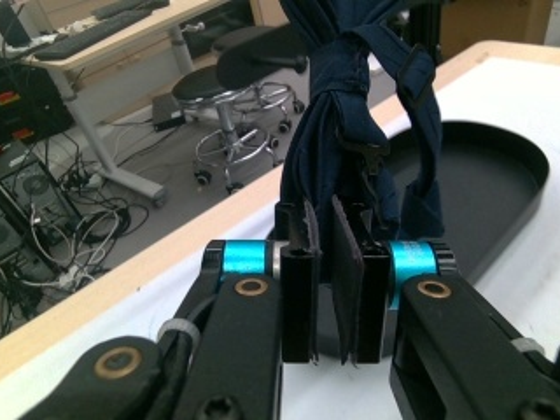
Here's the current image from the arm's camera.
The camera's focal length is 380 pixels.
Looking through the camera, point 186,170 is about 6 feet away.
Between point 139,153 and point 252,237, the one more in the foreground is point 252,237.
Of point 235,184 and point 149,275, the one sitting further away is point 235,184.
In this image, the depth of point 147,212 is roughly 5 feet.
The real-world distance between point 252,237 and point 147,212 is approximately 4 feet.
As the crow flies, point 149,275 to point 139,153 is 6 feet.
The straight-line distance between point 186,170 and point 235,184 is 1 foot.
The z-distance from the camera to point 20,48 is 4 feet.
